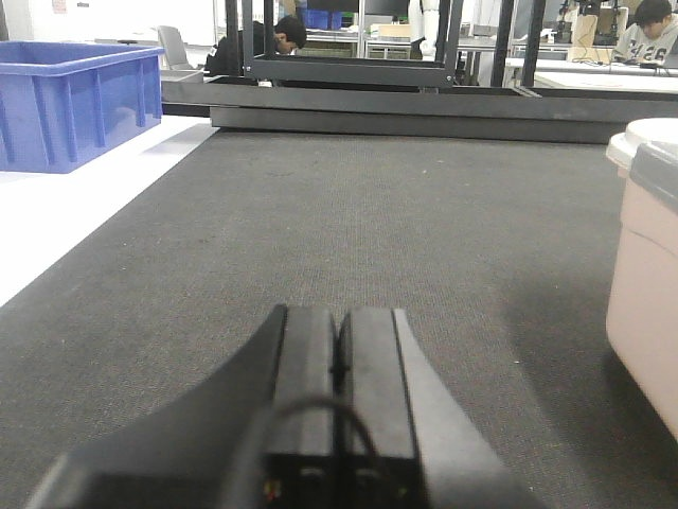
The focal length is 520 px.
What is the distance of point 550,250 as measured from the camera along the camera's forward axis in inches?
20.06

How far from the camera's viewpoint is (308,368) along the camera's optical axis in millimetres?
89

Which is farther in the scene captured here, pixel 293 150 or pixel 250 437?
pixel 293 150

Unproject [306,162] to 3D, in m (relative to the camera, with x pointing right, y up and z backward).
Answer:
(-0.034, 0.107, -0.811)

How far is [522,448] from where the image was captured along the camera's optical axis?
0.901 feet

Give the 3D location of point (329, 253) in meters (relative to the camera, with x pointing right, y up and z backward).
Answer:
(0.002, -0.022, -0.492)

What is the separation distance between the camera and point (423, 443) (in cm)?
7.1

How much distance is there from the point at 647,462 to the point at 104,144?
2.650 feet

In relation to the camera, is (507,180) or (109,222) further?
(507,180)

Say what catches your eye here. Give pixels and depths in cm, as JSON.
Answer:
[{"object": "blue plastic crate", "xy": [74, 101], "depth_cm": 77.7}]

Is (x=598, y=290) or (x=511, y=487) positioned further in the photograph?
(x=598, y=290)

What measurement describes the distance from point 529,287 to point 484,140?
59.6cm

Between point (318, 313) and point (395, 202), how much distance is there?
0.537m

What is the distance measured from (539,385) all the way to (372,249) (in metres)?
0.220

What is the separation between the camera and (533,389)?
0.314 metres

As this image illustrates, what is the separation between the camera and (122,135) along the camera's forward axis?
0.868 meters

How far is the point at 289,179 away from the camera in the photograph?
28.34 inches

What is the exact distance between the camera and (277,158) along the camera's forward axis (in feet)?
2.744
